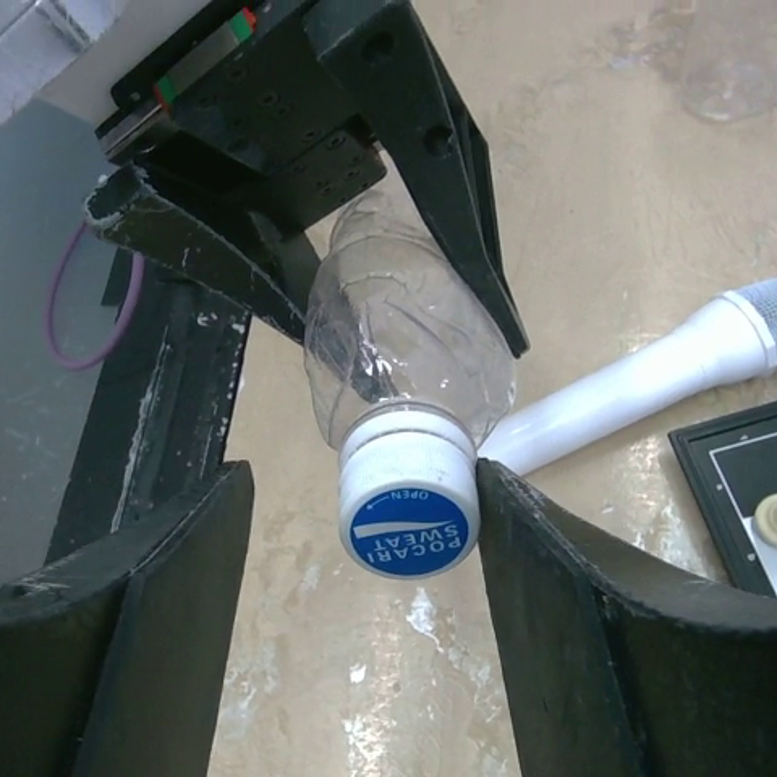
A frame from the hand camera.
what's the side-to-side gap from the fingers to the cap located at (408, 497)
1.0 centimeters right
how far the bottle located at (408, 360) from gripper fingers
approximately 3.0 centimeters
Is the white microphone located at (753, 327) left or right of the gripper, and by how much?
19.2 centimeters right
how far do the fingers have to go forward to get to the white microphone located at (753, 327)
approximately 14.4 centimeters
